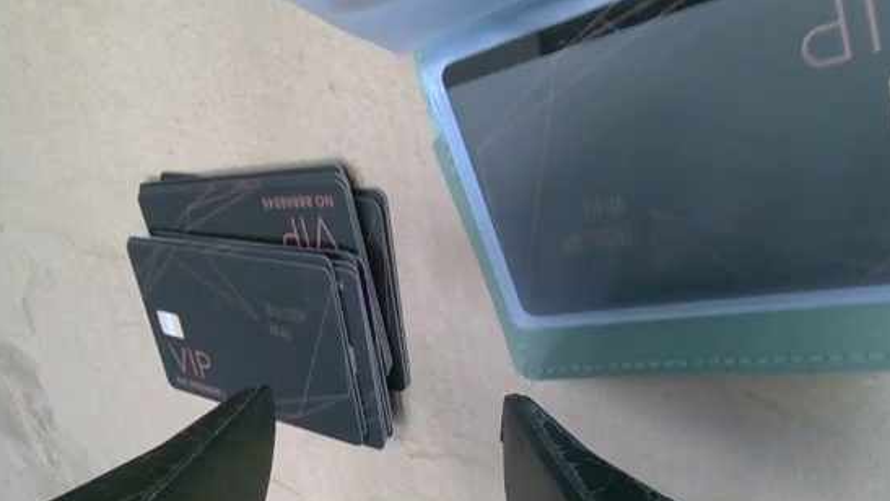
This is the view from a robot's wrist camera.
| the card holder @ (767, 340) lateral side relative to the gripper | right |
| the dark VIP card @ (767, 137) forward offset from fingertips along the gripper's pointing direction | 0.008 m |
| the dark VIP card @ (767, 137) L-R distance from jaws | 0.061 m to the right |
